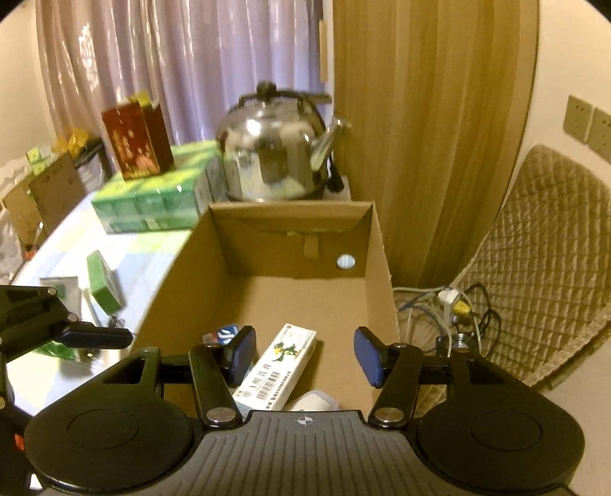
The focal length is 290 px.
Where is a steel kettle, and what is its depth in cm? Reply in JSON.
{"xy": [275, 152], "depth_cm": 48.4}
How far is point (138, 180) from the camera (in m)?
0.51
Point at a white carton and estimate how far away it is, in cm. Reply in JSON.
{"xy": [278, 370], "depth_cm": 26.6}
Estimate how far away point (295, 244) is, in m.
0.38
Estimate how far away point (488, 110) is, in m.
0.50
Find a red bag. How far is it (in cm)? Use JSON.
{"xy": [138, 140], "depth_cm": 44.5}
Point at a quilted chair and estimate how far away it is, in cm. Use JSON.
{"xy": [542, 267], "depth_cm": 43.2}
